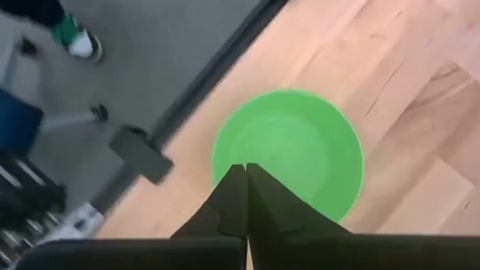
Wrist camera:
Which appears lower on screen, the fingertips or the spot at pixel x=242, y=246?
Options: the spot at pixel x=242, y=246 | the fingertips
the spot at pixel x=242, y=246
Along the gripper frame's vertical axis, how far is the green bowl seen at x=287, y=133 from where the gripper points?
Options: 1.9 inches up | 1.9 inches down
1.9 inches down
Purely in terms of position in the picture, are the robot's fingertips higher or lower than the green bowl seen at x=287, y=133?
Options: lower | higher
lower
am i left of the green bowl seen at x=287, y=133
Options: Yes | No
Yes
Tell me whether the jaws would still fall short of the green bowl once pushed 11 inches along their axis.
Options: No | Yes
No
